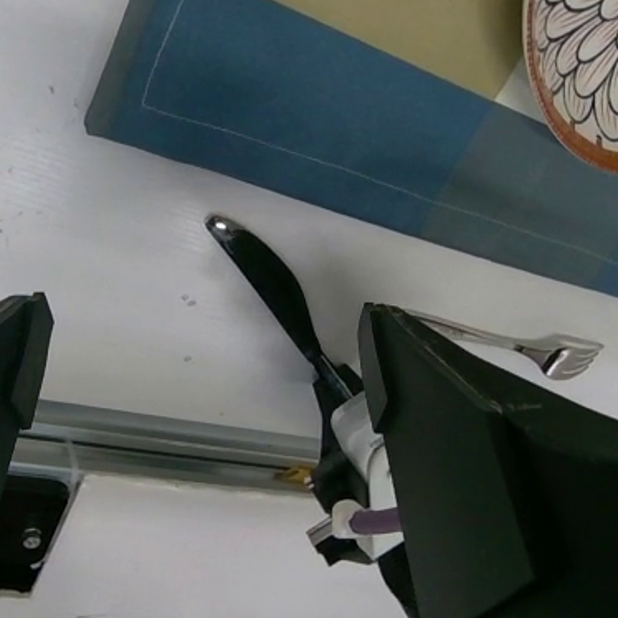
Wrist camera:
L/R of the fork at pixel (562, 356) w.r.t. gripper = Right
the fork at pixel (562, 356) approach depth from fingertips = 5.3 in
